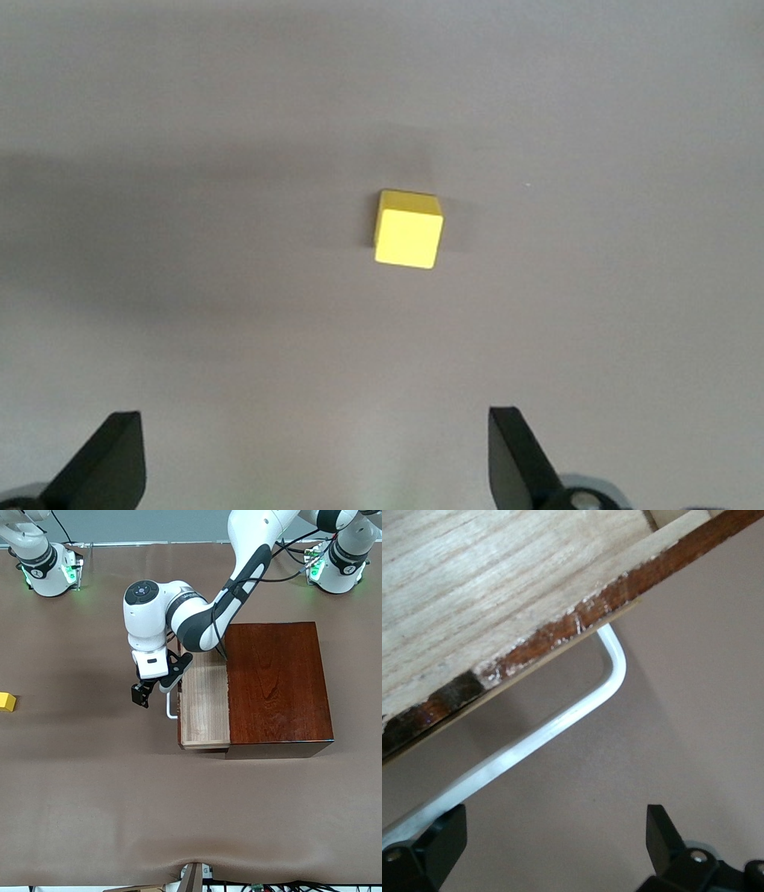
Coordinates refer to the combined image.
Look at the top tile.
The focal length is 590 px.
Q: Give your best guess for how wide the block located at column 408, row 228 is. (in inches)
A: My estimate is 2.1 inches.
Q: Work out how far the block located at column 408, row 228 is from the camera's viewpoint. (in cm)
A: Looks like 48.7 centimeters.
